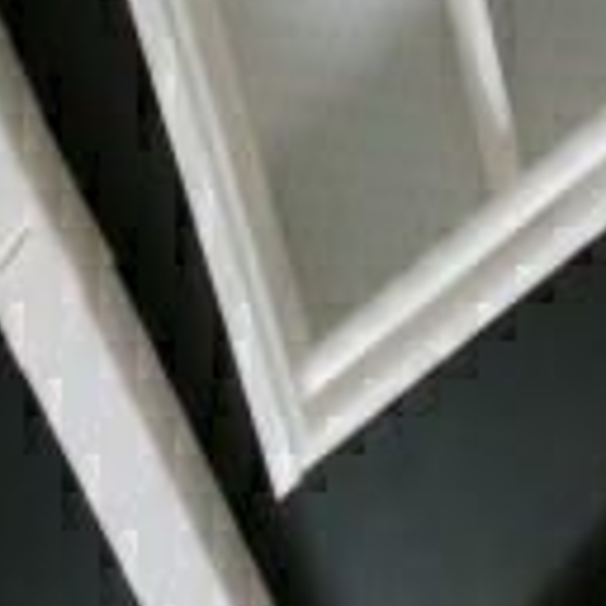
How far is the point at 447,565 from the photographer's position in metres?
0.242

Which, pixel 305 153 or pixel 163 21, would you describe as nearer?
pixel 163 21

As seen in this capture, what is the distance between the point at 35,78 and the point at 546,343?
6.40 inches

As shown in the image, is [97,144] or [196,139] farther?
[97,144]

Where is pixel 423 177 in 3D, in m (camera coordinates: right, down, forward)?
(0.037, -0.022, 0.229)

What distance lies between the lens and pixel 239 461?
0.242 m

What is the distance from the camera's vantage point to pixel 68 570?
24.8 centimetres

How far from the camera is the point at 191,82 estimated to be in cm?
17.4

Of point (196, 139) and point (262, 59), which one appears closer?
point (196, 139)

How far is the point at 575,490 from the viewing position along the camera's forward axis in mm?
238

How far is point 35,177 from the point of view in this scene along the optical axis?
21.2 cm

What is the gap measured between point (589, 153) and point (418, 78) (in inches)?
2.51

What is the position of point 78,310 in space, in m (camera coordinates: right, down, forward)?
(-0.061, 0.001, 0.211)

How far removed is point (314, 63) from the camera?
0.227 metres

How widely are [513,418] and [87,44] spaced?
0.479 ft

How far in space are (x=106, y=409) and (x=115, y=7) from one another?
68 mm

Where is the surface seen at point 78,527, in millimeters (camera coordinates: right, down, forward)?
(-72, 41, 246)

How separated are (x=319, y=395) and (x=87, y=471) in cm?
7.2

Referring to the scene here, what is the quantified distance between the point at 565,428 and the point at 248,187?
0.114 meters

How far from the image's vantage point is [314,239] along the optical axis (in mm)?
232

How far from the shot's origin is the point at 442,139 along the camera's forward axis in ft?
0.746
